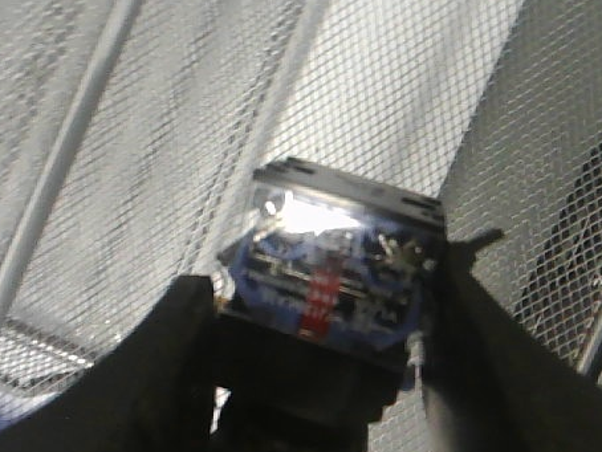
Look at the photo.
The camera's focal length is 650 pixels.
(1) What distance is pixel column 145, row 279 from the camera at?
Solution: 13.2 in.
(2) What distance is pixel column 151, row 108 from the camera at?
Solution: 12.6 in.
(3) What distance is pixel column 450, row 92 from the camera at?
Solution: 12.0 in.
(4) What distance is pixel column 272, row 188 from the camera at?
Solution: 4.5 in.
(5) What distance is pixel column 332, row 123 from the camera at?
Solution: 12.4 in.
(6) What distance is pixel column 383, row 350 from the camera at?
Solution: 4.4 in.
